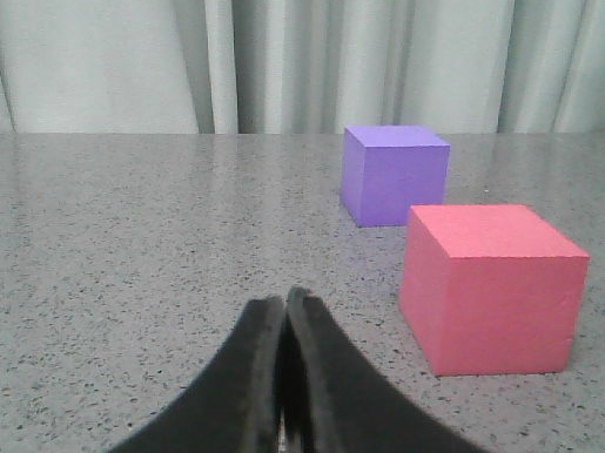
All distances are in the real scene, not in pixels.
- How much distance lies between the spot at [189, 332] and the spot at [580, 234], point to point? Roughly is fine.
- It comes to 29 centimetres.
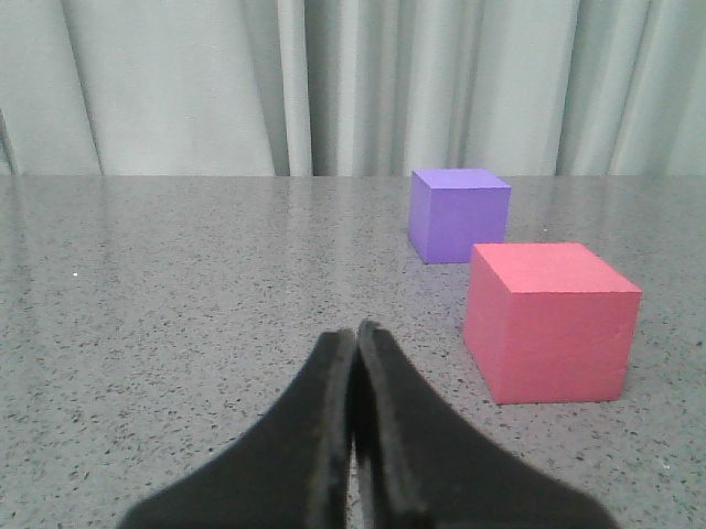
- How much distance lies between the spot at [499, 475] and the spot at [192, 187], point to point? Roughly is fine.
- It comes to 57 centimetres.
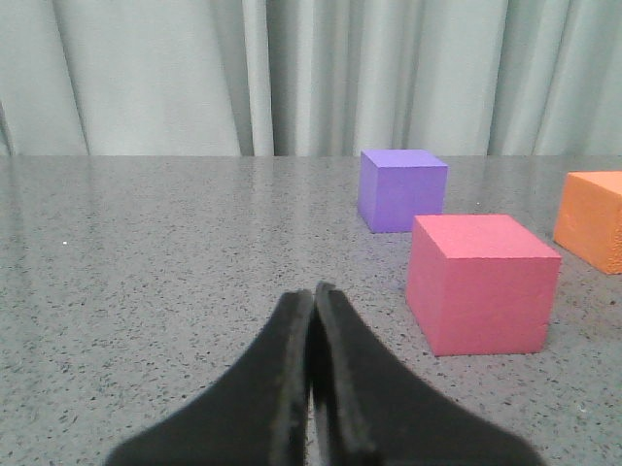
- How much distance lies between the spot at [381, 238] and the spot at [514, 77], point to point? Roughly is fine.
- It comes to 41 centimetres.
